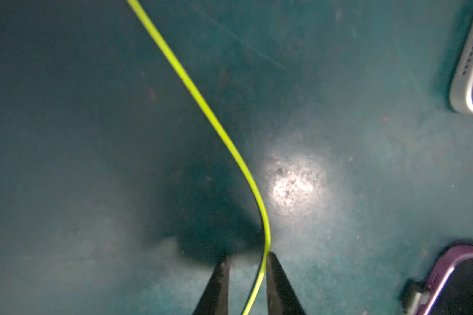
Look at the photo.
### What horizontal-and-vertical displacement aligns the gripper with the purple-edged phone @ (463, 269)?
13.5 cm to the right; 2.2 cm down

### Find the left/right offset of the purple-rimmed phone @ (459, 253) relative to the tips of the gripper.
12.9 cm to the right

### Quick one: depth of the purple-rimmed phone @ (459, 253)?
11.3 cm

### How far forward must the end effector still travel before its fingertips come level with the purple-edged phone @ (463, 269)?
1.3 cm

